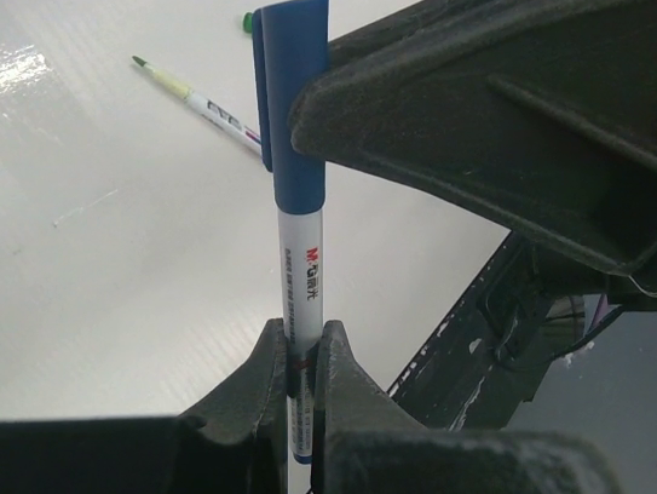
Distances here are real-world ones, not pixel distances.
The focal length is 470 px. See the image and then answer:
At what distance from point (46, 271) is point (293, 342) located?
6.67 inches

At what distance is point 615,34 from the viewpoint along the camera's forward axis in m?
0.078

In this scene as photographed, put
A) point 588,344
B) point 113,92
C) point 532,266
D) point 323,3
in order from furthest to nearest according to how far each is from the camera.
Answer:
point 588,344 → point 532,266 → point 113,92 → point 323,3

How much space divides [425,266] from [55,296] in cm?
26.0

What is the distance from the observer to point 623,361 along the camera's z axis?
535 millimetres

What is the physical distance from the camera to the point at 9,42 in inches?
9.15

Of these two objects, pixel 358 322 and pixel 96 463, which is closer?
pixel 96 463

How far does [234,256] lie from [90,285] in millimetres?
81

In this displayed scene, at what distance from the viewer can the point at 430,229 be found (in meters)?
0.388

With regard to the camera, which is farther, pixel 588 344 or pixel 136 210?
pixel 588 344

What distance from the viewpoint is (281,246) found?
0.347 feet

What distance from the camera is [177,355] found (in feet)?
0.855

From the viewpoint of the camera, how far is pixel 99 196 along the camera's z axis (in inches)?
9.75

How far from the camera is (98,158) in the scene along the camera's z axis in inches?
9.83

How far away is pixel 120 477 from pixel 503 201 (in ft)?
0.286

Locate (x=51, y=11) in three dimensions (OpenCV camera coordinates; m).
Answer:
(-0.144, -0.122, 0.245)

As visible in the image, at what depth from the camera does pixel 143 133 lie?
0.265m

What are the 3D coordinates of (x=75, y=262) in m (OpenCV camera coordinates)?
(-0.127, 0.008, 0.237)

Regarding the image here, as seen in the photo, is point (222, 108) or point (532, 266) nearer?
point (222, 108)

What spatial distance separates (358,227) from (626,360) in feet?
1.335

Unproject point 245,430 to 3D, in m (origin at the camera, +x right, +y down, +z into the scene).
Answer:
(-0.012, 0.026, 0.067)

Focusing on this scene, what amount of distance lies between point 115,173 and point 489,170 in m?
0.218

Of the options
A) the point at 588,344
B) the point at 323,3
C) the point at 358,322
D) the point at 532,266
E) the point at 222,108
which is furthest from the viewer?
the point at 588,344
